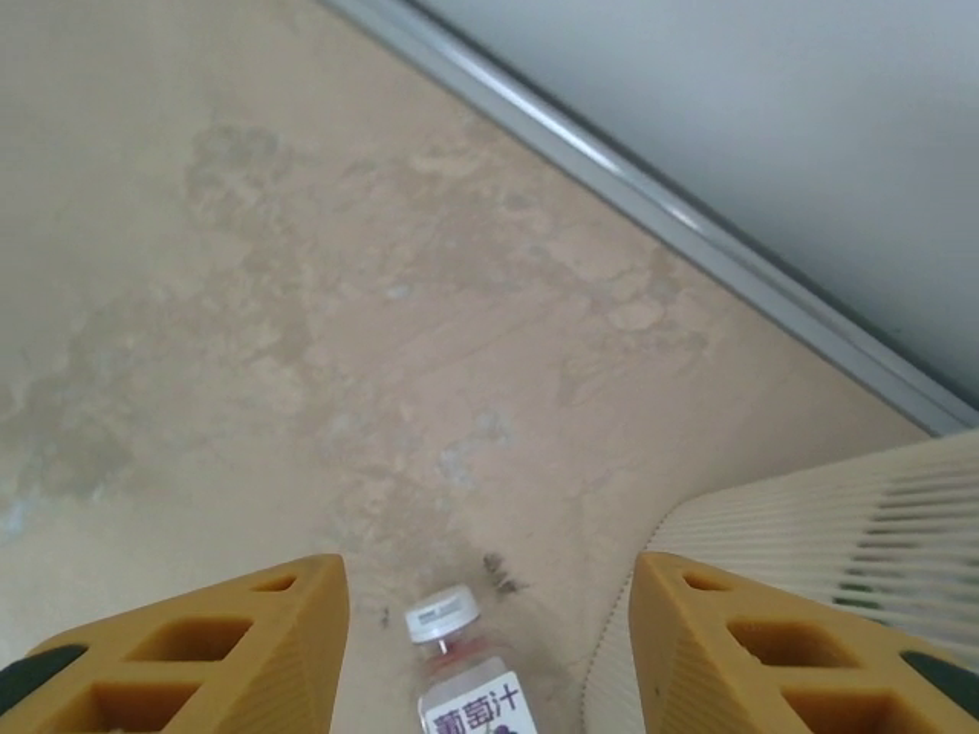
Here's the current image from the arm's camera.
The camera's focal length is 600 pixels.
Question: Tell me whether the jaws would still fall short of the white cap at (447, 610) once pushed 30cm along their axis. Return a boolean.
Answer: False

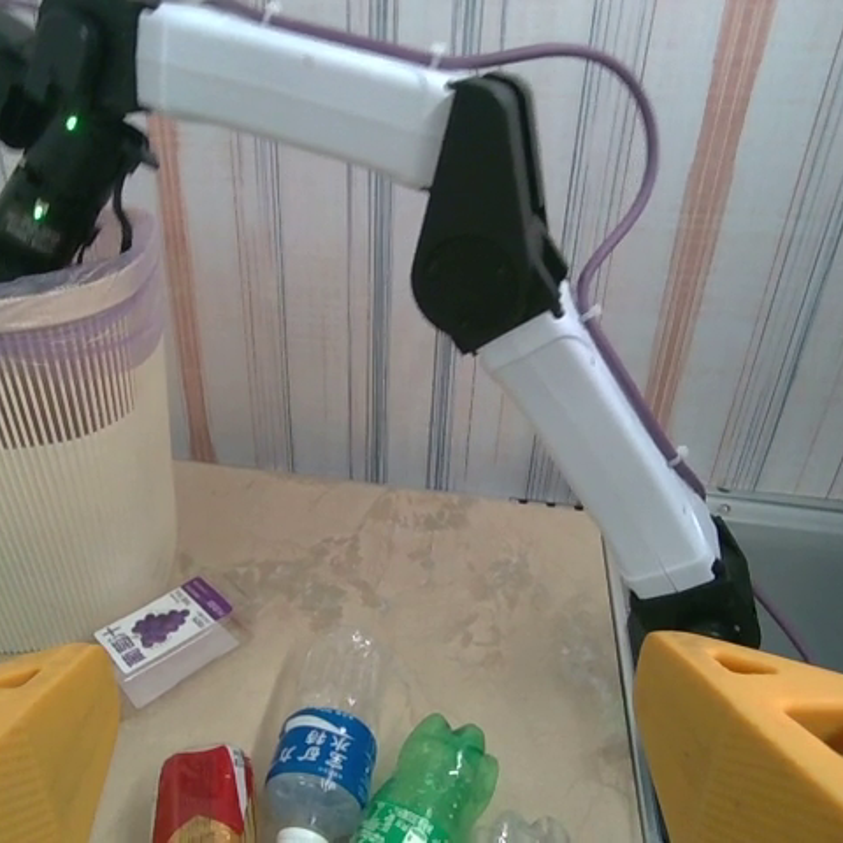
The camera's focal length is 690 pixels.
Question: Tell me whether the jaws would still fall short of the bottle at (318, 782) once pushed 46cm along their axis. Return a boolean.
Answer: False

